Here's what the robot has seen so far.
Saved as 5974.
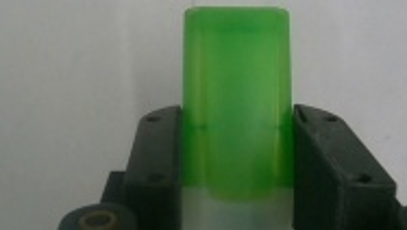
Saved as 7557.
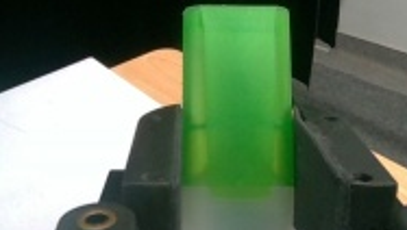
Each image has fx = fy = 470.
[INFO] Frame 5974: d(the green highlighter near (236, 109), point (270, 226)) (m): 0.022
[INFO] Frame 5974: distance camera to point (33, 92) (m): 0.159
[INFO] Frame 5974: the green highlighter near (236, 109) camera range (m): 0.086
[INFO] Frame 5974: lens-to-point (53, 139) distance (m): 0.154
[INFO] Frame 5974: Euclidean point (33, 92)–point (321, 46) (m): 0.101
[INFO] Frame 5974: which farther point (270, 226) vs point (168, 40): point (168, 40)
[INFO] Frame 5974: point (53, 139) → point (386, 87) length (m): 0.115
